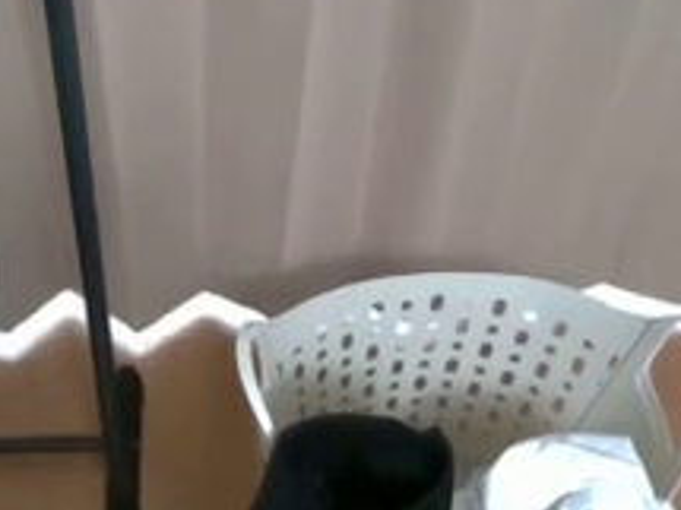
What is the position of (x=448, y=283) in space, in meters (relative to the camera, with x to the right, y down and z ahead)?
(0.117, 0.031, 1.139)

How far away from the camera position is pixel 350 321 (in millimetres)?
1114

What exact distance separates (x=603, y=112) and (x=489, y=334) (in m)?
0.30

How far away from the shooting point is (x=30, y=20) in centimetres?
110.7

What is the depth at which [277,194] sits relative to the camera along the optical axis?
4.244ft

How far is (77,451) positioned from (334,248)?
42.6 centimetres

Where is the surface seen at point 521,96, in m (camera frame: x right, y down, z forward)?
(0.209, -0.185, 1.218)

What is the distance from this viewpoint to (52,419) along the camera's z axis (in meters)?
1.33

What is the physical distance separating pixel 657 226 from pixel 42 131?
31.95 inches

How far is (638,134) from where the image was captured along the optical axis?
128.5cm

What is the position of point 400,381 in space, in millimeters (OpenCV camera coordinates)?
(70, 148, 1220)

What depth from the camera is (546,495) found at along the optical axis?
0.91 meters

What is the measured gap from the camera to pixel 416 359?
120.5cm

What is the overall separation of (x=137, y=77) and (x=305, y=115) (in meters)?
0.20

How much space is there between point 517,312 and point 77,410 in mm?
593

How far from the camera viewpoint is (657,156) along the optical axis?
1316 millimetres

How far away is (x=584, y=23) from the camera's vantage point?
1153 mm

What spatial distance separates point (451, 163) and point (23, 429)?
64.2 centimetres
